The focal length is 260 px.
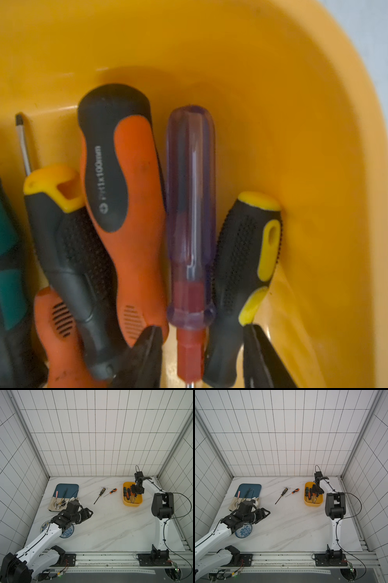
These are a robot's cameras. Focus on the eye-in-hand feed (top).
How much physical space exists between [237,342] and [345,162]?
84mm

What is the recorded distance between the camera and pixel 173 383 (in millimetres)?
135

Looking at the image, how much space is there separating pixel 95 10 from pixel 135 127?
34 mm

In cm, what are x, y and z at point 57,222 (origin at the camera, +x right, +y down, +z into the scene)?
(-5.1, 1.0, 9.9)

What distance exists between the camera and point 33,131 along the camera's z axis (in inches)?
4.69

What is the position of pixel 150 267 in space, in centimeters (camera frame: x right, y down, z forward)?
(-1.7, 2.7, 10.3)

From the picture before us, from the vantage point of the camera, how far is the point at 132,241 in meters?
0.10

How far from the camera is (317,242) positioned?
79 mm

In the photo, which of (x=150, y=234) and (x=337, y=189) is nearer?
(x=337, y=189)

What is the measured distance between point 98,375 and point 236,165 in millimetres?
104

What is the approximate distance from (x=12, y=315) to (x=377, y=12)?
0.20 meters

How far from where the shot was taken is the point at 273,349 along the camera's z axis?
0.259 feet

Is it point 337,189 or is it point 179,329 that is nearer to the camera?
point 337,189

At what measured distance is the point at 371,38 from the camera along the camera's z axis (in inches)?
4.35

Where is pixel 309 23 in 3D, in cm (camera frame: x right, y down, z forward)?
(2.3, -3.2, 5.1)

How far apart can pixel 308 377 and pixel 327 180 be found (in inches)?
2.99

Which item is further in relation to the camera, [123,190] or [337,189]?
[123,190]

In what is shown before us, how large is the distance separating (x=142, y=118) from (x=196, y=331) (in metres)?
0.08

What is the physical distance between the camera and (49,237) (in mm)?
100

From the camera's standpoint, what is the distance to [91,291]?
0.11m

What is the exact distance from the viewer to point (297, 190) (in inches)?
3.37
